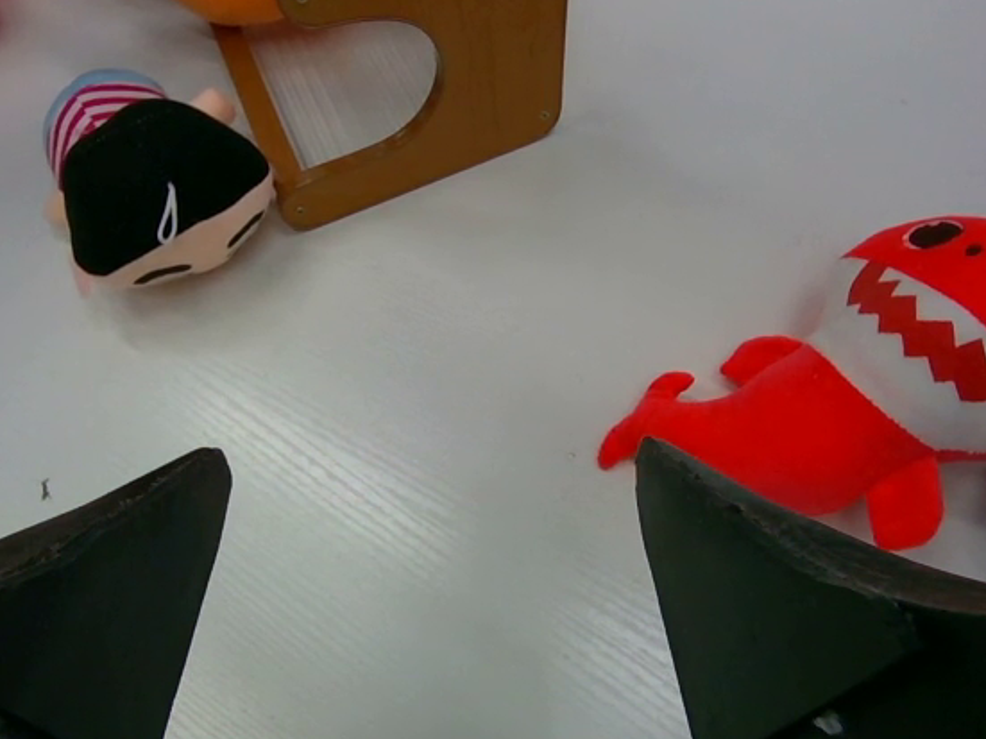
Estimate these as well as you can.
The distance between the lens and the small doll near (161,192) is 14 inches.
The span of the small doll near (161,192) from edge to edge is 4 inches.
